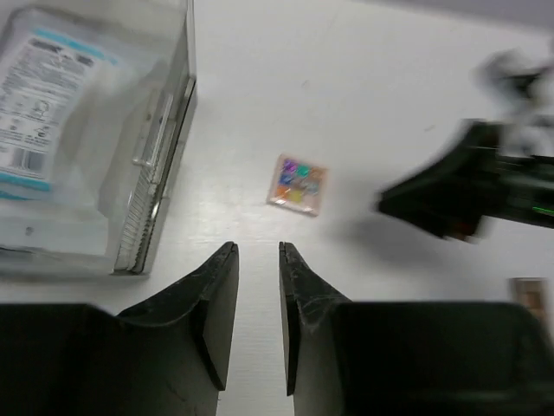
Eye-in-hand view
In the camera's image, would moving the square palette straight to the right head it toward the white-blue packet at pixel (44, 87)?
No
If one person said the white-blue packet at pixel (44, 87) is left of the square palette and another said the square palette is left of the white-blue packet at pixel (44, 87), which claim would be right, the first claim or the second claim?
The first claim
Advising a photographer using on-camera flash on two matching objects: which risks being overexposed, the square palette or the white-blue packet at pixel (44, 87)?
The white-blue packet
